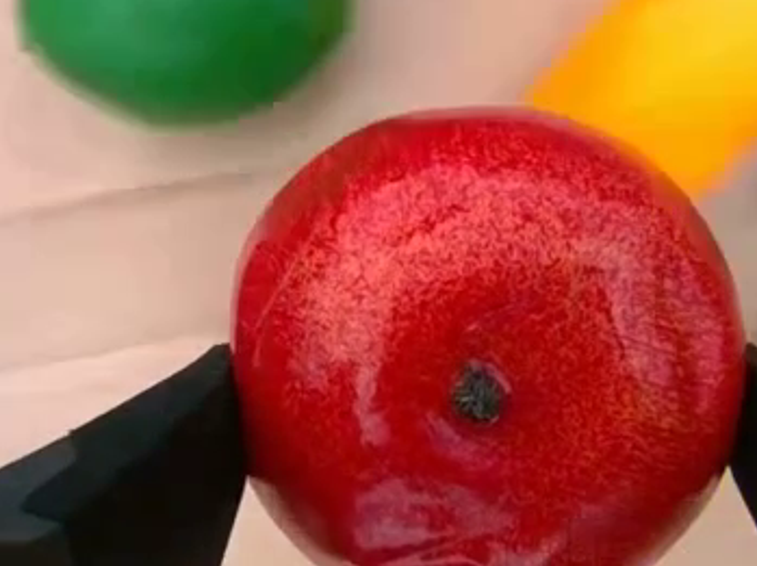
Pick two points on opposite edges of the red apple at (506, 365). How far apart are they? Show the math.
Actual span ~ 6.5 cm
Endpoints: (235, 365), (740, 365)
Apparent span = 740 - 235 = 505 px
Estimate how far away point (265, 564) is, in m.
0.216
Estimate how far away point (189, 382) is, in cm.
9.0
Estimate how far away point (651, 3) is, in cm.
18.0
